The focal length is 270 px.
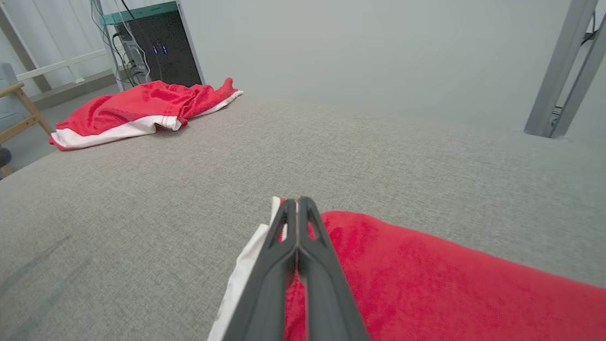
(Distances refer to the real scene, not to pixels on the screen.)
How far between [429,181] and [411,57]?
0.463m

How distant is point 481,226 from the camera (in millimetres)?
179

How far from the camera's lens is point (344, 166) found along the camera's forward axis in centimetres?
25.5

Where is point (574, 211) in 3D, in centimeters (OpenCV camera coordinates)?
(18.7, 2.8, 18.3)

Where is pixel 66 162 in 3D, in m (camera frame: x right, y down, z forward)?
(-0.323, -0.012, 0.347)

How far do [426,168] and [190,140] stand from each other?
0.909 feet

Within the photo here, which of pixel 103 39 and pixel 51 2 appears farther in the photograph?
pixel 51 2

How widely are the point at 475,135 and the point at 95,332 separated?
1.194 ft

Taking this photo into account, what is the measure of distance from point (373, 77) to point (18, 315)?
0.698m

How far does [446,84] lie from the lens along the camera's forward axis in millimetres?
580

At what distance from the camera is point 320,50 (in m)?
0.703

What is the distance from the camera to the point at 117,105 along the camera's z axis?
1.326 ft

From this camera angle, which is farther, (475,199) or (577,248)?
(475,199)

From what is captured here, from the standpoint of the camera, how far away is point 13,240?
23.0cm

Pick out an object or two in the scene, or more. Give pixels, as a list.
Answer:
- garment (434, 281)

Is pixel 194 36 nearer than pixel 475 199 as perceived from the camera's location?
No

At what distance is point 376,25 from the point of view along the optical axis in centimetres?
59.9

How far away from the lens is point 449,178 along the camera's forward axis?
0.226 metres
